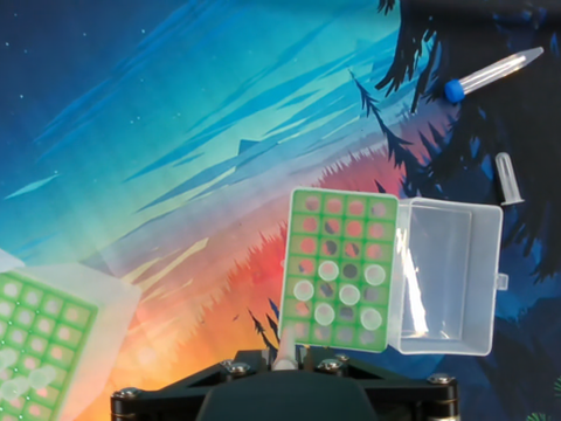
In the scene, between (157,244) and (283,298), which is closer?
(283,298)

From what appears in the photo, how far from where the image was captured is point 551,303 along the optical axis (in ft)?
1.784

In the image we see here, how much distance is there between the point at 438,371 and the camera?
0.548 m

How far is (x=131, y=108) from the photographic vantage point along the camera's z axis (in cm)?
56.8

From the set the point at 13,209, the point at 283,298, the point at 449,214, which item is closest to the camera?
the point at 283,298

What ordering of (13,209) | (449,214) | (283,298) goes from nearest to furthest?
1. (283,298)
2. (449,214)
3. (13,209)

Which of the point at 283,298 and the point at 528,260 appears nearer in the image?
the point at 283,298

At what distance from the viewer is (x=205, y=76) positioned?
0.564 metres

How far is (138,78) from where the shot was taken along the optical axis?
1.863ft

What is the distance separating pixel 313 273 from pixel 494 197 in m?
0.245

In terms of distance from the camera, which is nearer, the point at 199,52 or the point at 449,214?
the point at 449,214

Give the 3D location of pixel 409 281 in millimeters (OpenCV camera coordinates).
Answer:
(127, 70, 516)

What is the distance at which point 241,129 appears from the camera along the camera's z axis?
56.2cm

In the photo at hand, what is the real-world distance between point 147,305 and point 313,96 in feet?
0.928

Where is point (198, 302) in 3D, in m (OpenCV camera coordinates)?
(-0.088, 0.098, 0.562)

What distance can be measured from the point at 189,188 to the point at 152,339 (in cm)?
16.5

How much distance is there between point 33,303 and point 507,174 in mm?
460

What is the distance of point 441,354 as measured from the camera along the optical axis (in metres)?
0.549

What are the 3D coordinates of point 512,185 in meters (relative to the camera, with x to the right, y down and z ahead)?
(0.237, -0.026, 0.538)

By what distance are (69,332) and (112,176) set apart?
0.192m

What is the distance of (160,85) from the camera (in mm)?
566

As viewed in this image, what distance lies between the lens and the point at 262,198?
560 millimetres

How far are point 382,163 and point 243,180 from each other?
14.8 cm
